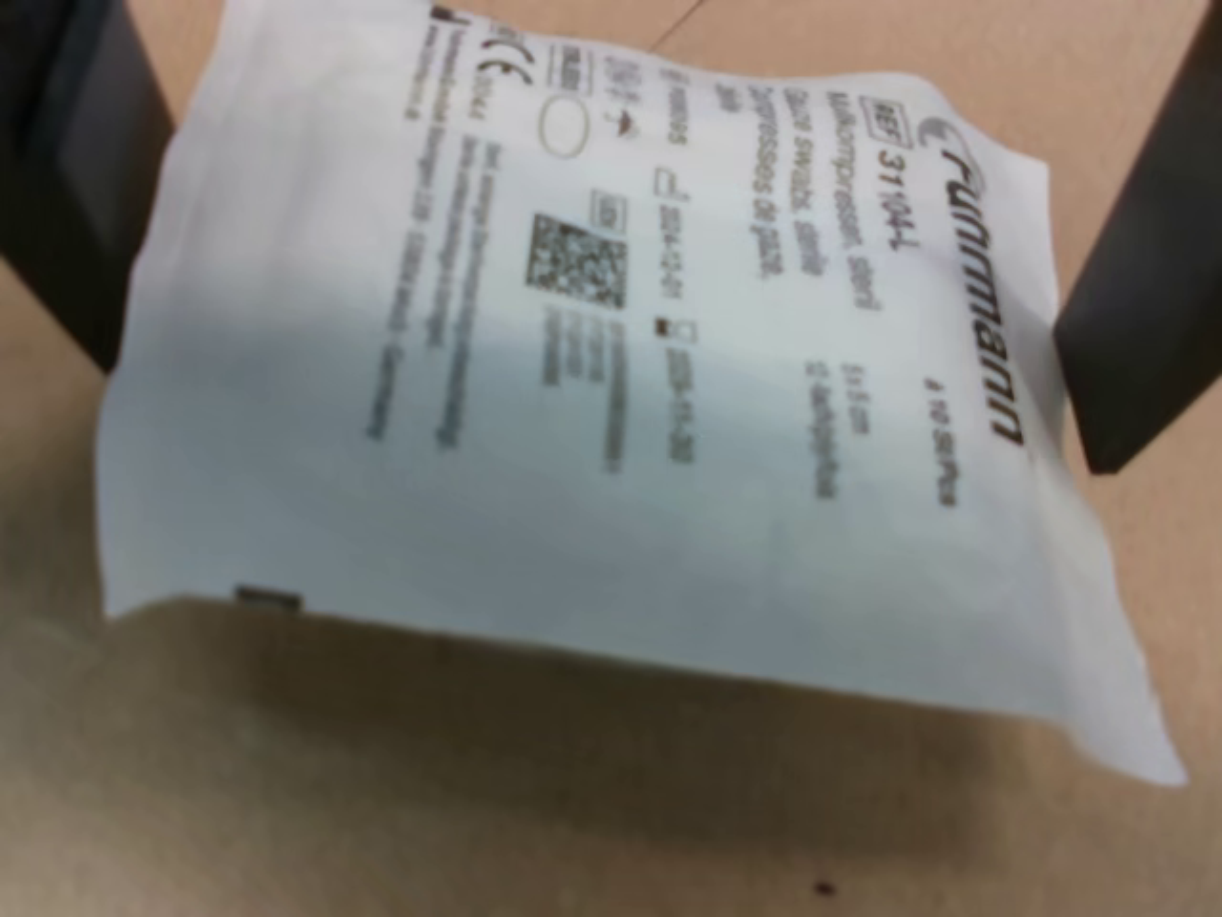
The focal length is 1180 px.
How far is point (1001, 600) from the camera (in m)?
0.08
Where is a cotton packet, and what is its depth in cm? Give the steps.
Position in the image: (631, 365)
Opposite edges: (133, 283), (1056, 433)
Span in the image = sqrt((1056 - 133)^2 + (433 - 283)^2) = 935 px
Actual span: about 7.4 cm
Depth = focal length * actual span / span in the image = 1180 * 7.4 / 935 = 9.3 cm
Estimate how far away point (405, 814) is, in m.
0.10
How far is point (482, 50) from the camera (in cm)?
10.4
